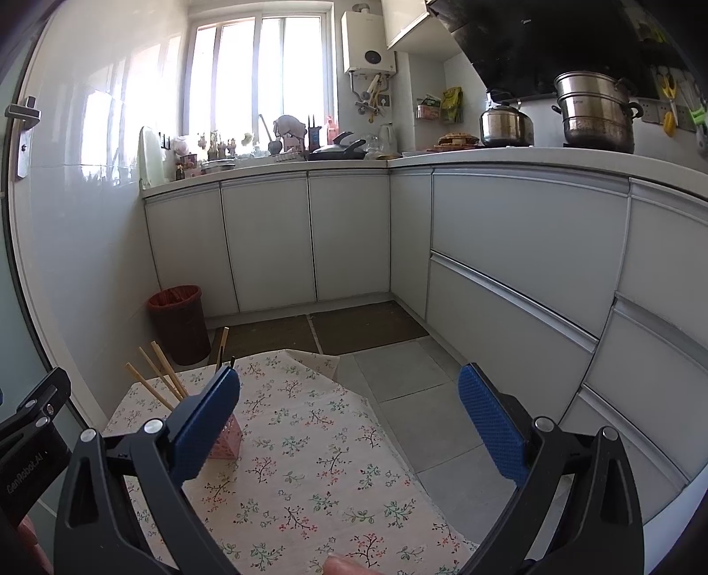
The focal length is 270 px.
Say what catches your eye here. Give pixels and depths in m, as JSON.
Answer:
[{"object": "holder", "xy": [228, 445], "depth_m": 0.365}]

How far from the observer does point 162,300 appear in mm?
1030

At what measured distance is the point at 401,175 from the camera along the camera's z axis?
3.701 ft

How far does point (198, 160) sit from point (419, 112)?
4.598ft

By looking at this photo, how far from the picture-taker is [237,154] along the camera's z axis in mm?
1515

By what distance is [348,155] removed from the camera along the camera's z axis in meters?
1.227

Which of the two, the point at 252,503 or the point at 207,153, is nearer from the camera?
the point at 252,503

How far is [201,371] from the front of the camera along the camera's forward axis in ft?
1.941

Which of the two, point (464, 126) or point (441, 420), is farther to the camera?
point (464, 126)

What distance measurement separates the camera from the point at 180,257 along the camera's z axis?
1.106 meters

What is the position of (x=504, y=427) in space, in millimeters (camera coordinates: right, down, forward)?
(50, 44, 70)

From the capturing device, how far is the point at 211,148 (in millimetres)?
1424

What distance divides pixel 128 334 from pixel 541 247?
1.333 meters

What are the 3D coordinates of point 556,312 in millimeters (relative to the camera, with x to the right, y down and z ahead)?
(477, 48, 497)

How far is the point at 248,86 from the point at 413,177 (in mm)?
1398

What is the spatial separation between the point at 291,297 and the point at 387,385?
2.210 feet

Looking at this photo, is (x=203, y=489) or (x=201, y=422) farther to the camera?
(x=203, y=489)

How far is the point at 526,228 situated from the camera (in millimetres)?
552
